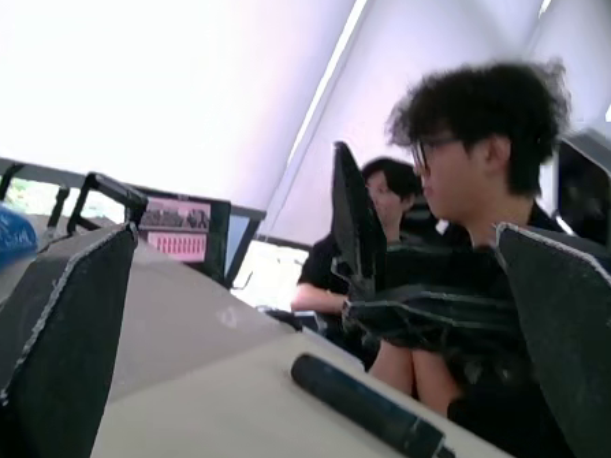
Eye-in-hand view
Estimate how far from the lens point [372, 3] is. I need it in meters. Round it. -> 1.60 meters
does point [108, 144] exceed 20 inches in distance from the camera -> yes
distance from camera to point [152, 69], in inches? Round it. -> 43 inches
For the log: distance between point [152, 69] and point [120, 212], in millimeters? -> 459 millimeters
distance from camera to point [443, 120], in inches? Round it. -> 34 inches
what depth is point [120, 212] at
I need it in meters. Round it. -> 0.76 meters
